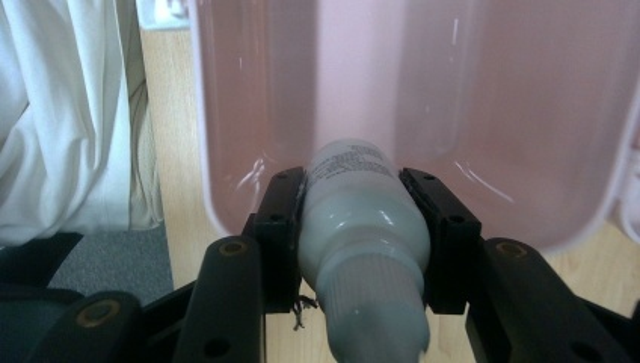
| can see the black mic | No |
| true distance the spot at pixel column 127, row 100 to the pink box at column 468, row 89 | 0.260 m |
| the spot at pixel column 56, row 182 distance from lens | 0.262 m |
